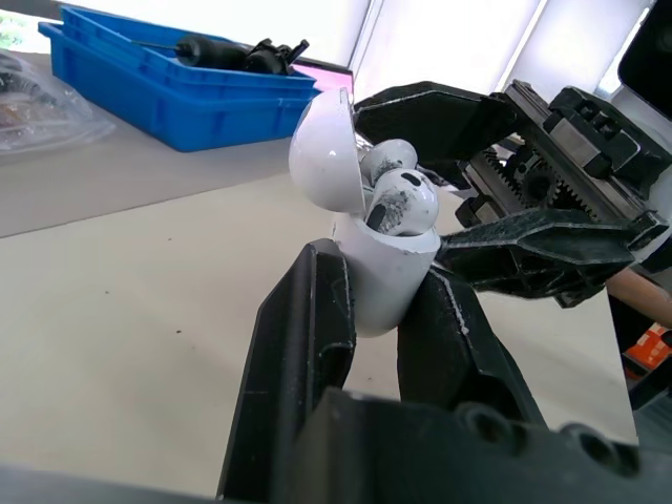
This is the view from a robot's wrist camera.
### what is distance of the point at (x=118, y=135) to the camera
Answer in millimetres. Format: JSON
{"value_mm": 420}

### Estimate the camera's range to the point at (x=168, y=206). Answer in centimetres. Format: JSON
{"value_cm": 34.0}

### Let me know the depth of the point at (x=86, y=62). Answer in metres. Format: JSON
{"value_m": 0.438}

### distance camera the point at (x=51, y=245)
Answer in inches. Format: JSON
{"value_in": 10.0}

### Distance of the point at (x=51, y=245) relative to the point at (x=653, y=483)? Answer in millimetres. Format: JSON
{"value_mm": 298}

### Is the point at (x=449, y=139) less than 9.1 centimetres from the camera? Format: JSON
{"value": false}

